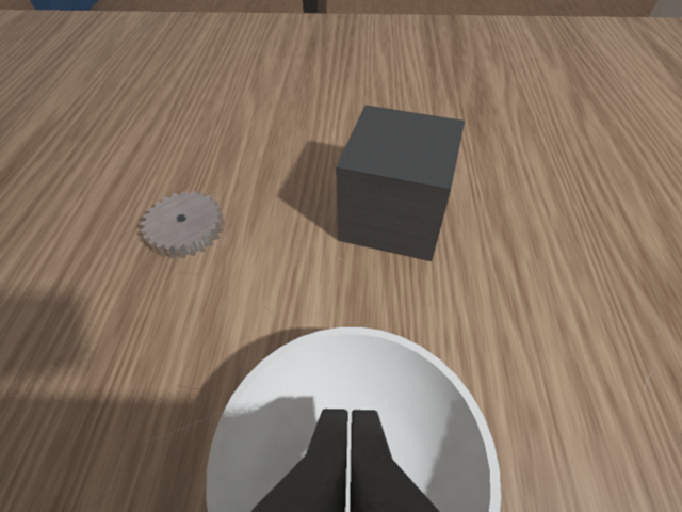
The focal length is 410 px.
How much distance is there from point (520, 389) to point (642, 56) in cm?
33.9

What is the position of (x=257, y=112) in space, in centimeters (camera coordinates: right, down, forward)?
(-6.3, -10.8, 31.0)

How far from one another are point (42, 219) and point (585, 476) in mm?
304

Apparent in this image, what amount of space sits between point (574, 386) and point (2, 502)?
9.17 inches

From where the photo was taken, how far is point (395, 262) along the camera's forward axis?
0.222 m

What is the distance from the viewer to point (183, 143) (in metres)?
0.288

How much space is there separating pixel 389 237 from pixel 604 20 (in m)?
0.360

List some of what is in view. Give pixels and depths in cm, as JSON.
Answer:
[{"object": "gear", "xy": [182, 224], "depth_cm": 22.9}, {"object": "block", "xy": [396, 180], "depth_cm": 18.5}, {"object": "bowl", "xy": [351, 379], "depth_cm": 17.2}]

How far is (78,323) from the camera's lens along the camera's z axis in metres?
0.202

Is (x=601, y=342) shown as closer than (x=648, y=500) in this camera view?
No

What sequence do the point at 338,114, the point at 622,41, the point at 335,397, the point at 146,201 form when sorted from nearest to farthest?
the point at 335,397 → the point at 146,201 → the point at 338,114 → the point at 622,41

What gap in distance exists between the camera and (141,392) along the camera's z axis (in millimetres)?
180

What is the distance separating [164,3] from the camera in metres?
2.281

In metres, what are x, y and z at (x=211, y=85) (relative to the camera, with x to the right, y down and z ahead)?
(-0.105, -0.137, 0.334)

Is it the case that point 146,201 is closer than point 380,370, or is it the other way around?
point 380,370

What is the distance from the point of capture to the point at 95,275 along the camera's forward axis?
21.9cm

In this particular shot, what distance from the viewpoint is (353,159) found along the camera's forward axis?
0.193 metres

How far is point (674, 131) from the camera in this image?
0.288m
